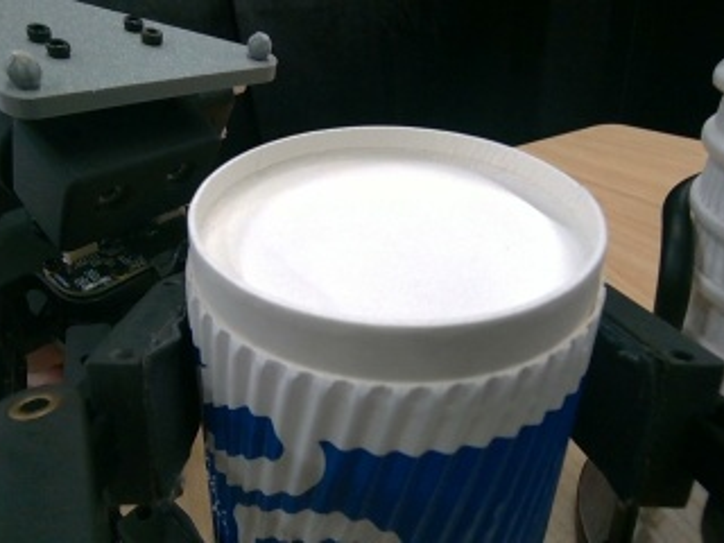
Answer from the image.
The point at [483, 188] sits 3 in from the camera.
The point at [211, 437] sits 3 in from the camera.
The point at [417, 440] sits 2 in from the camera.
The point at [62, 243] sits 5 in from the camera.
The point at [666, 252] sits 5 in from the camera.
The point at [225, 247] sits 3 in from the camera.
